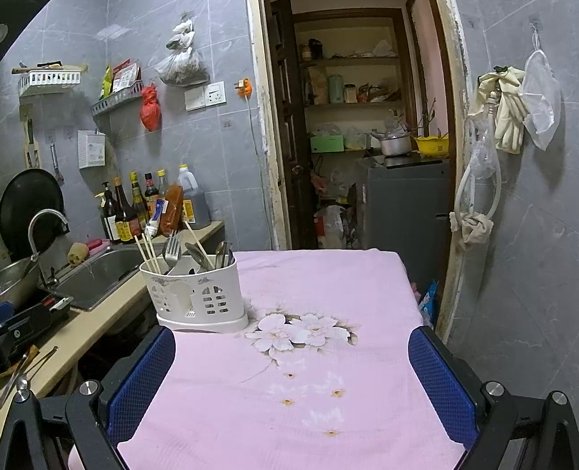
Let me know the depth of the point at (157, 170).
=> approximately 1.085 m
Depth order question: does the point at (425, 330) come after the fork at pixel (173, 248) going away from the camera?
=> no
Tell me whether the point at (116, 67) is closer to the camera than the point at (433, 262).
=> yes
Give me the direct distance from the point at (387, 51) to the fork at pixel (173, 248).
=> approximately 2.164 m
Could you work out the distance between the point at (157, 170) and the point at (425, 330)?
=> approximately 1.211 m
What's the z-distance of the point at (153, 223) from the camera?
=> approximately 0.994 m
Which is farther out, the point at (387, 51) or the point at (454, 137)?
=> the point at (387, 51)
Distance of the point at (433, 262) relative to the point at (153, 223)?
=> approximately 1.383 m
